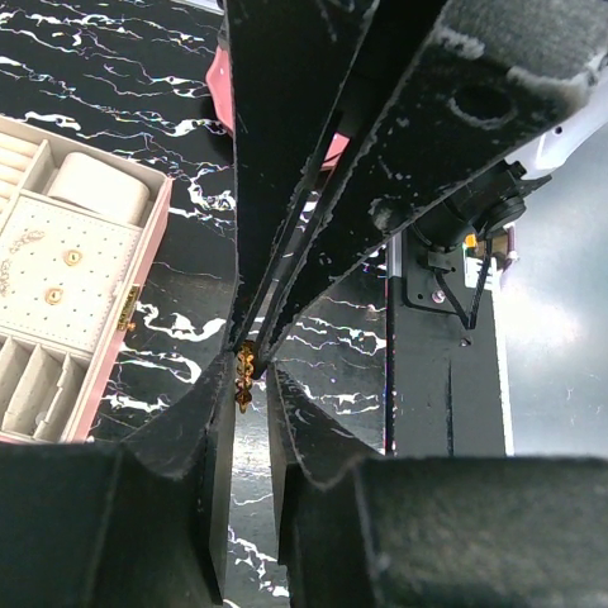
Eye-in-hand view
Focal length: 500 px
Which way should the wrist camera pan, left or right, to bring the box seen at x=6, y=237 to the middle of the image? Left.
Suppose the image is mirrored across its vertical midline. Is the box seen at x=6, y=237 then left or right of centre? Right.
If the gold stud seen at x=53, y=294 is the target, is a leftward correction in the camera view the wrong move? No.
